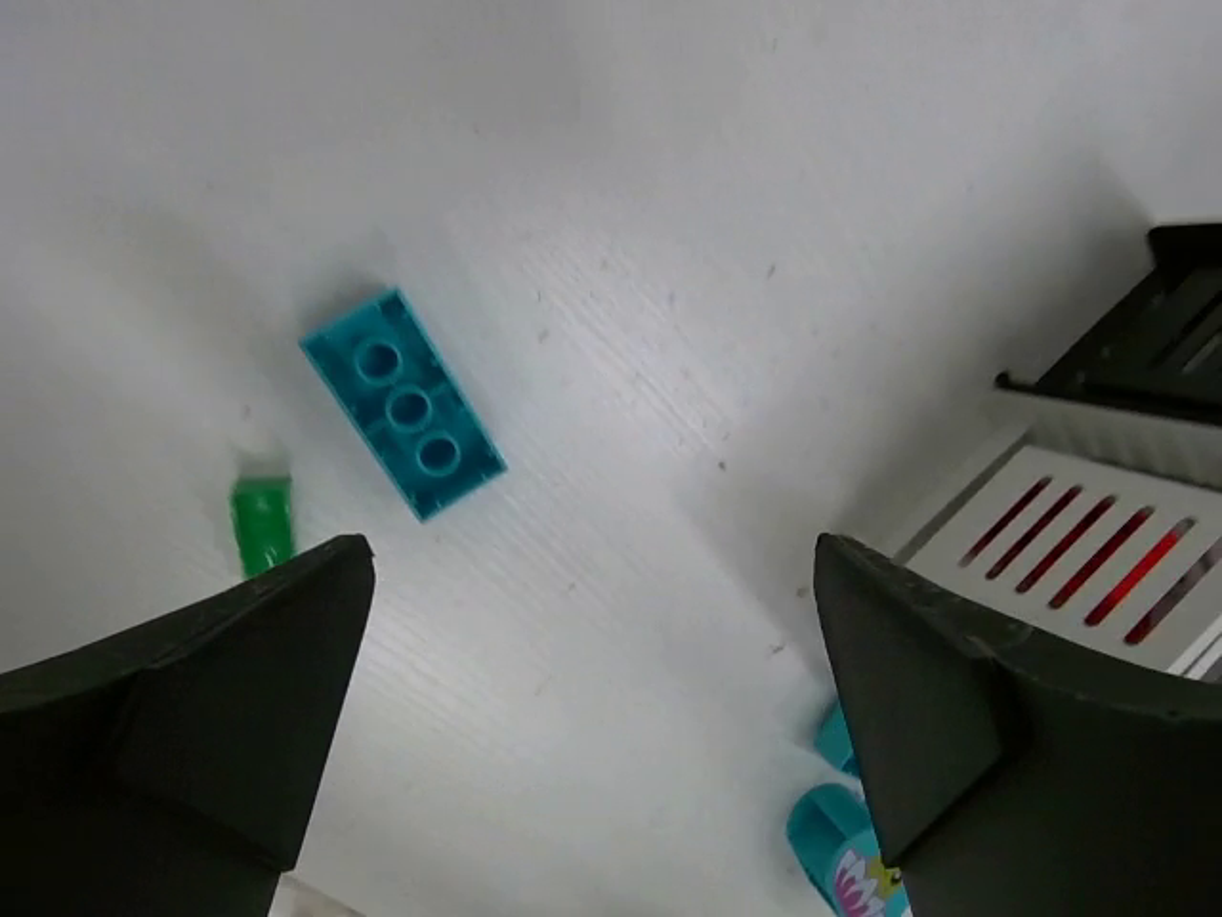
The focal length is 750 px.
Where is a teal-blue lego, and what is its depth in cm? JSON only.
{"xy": [375, 358], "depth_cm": 21.2}
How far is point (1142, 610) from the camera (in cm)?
21.7
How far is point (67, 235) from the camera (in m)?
0.195
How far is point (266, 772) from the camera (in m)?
0.108
